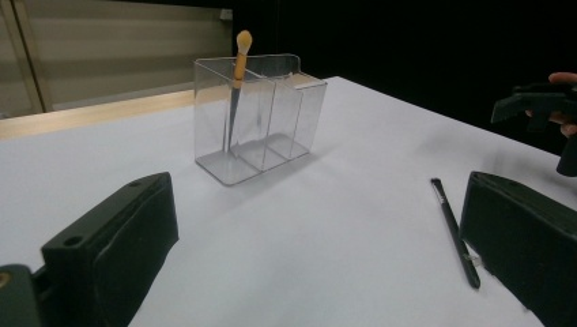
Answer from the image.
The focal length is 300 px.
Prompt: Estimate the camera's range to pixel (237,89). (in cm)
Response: 22.7 centimetres

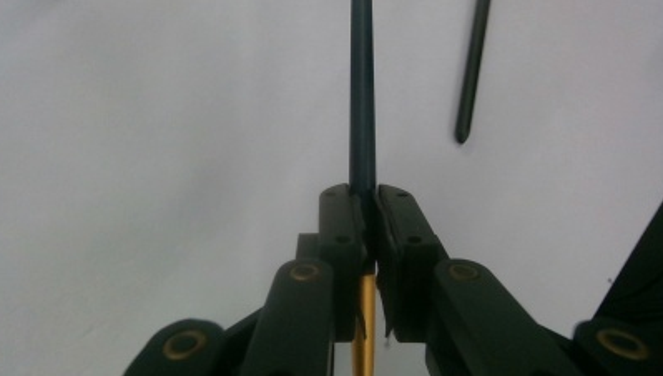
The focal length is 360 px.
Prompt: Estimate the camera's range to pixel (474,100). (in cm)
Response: 18.9 centimetres

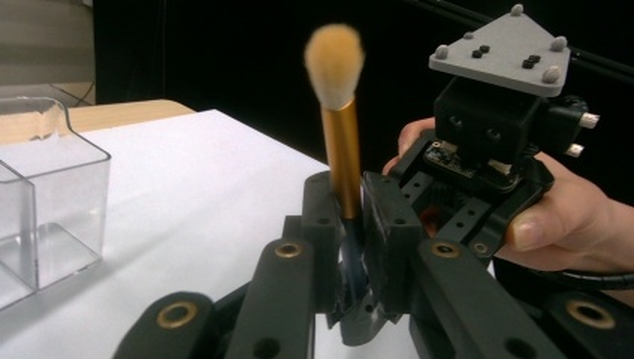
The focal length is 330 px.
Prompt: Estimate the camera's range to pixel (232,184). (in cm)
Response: 38.3 centimetres

